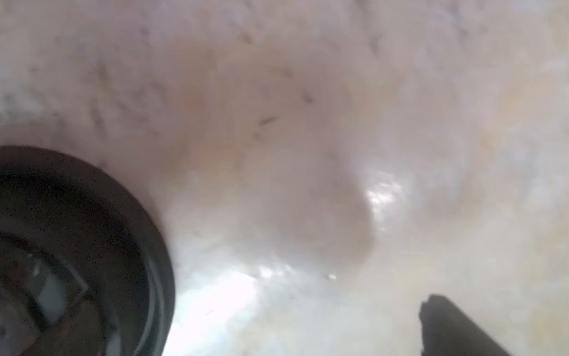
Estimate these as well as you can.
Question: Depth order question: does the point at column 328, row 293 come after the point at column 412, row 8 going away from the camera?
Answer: yes

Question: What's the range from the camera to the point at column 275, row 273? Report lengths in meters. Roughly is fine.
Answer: 0.13m

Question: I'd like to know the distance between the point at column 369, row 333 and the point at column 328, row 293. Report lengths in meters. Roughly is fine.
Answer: 0.02m

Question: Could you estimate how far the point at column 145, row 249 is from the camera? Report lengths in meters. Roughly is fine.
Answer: 0.11m

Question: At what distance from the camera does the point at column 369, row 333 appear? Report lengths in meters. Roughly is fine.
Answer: 0.14m

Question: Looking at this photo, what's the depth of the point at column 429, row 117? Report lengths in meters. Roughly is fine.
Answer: 0.12m

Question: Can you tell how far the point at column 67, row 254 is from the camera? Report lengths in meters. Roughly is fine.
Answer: 0.09m

